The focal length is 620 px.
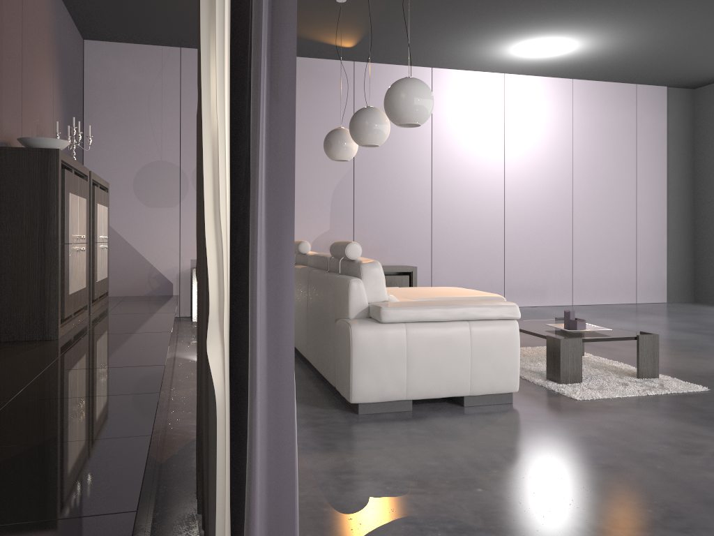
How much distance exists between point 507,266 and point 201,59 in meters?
7.37

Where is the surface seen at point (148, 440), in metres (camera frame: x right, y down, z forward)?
(-0.58, 0.57, 1.74)

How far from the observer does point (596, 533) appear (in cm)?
183

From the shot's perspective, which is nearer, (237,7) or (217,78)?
(217,78)

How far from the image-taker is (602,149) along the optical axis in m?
8.31

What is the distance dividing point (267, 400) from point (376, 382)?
1701mm

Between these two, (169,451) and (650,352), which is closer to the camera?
(169,451)

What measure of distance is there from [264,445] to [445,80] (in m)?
6.89

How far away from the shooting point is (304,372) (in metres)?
4.03

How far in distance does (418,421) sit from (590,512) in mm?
1084

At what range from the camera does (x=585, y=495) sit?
2.09 metres

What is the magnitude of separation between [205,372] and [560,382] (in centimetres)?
286

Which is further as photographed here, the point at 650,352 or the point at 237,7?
the point at 650,352

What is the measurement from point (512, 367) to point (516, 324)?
226 mm

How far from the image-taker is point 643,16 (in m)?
5.89

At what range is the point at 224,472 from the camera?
92 cm

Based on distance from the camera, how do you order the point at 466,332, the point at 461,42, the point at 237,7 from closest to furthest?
1. the point at 237,7
2. the point at 466,332
3. the point at 461,42

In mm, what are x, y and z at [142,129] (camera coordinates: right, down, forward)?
(-2351, -1183, 6772)

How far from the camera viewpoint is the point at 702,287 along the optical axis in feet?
28.1

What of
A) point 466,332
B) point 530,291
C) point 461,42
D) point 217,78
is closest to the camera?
point 217,78

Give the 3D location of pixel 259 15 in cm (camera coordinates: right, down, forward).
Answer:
(-22, -50, 138)

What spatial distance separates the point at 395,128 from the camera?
7.54 metres

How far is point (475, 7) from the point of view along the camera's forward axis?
567cm
